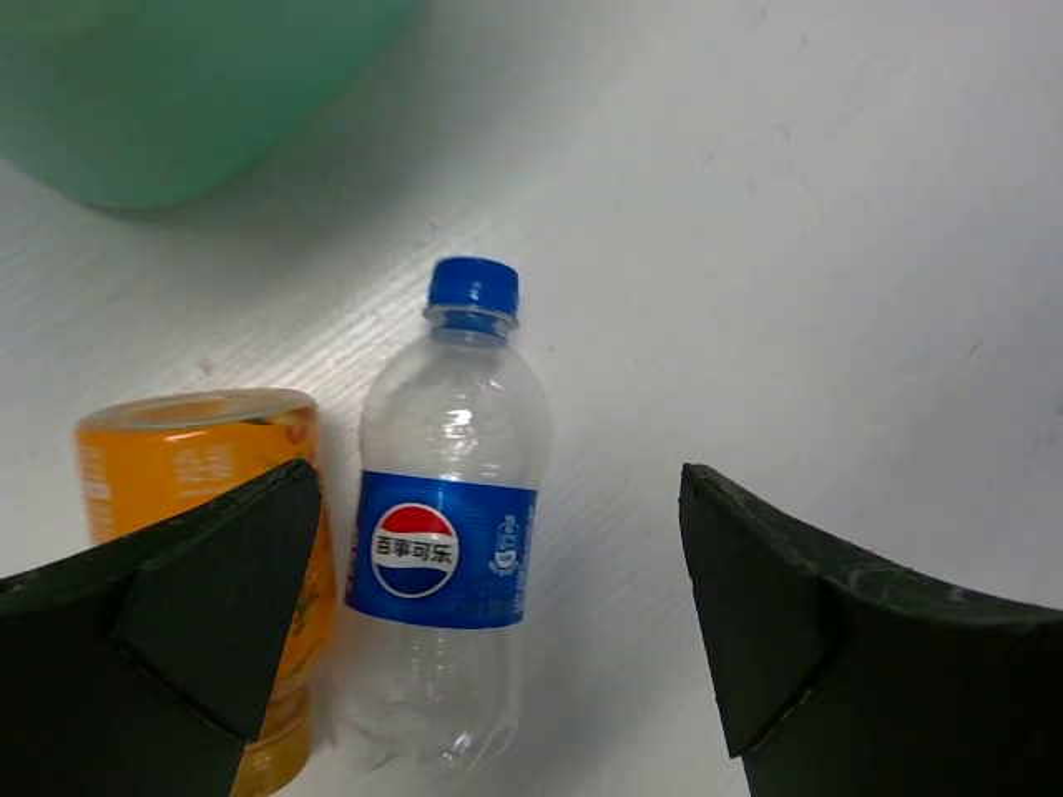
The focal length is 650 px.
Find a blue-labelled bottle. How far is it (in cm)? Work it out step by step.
Position in the image: (455, 415)
Edge pixels: (360, 505), (533, 521)
Size in the image = sqrt((533 - 360)^2 + (521 - 505)^2) = 174 px
Real size ≈ 5.2 cm
Distance = focal length * real size / size in the image = 650 * 5.2 / 174 = 19.4 cm
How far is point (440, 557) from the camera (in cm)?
18.3
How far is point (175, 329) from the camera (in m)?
0.229
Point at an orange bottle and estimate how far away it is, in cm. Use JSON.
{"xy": [156, 457], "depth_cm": 15.9}
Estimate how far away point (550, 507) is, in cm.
25.0
